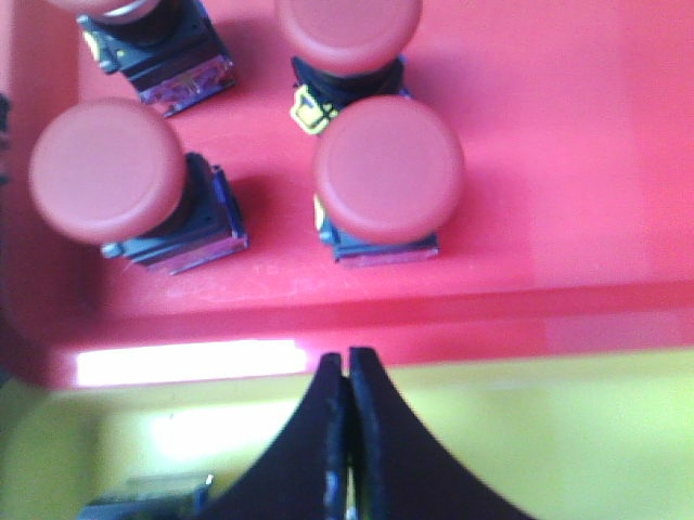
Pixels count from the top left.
**Question:** Estimate the distance from the camera to the spot at pixel (668, 243).
**Answer:** ~20.3 cm.

**Question:** Which is farther out, the spot at pixel (155, 260) or the spot at pixel (526, 196)?
**Answer:** The spot at pixel (526, 196).

**Question:** What's the camera's distance to the spot at pixel (524, 154)?
**Answer:** ~21.1 cm.

**Question:** What depth does the camera see the spot at pixel (445, 29) at?
**Answer:** ~22.0 cm.

**Question:** How far does the spot at pixel (161, 377) lie from the point of view of this shot?
**Answer:** ~17.1 cm.

**Question:** How far back from the lens is the spot at pixel (488, 27)?
**Answer:** ~21.9 cm.

**Question:** What's the straight distance from the spot at pixel (445, 29) over to the spot at pixel (524, 154)?
**Answer:** ~6.1 cm.

**Question:** Distance, the spot at pixel (488, 27) to the spot at pixel (155, 260)?
**Answer:** ~15.9 cm.

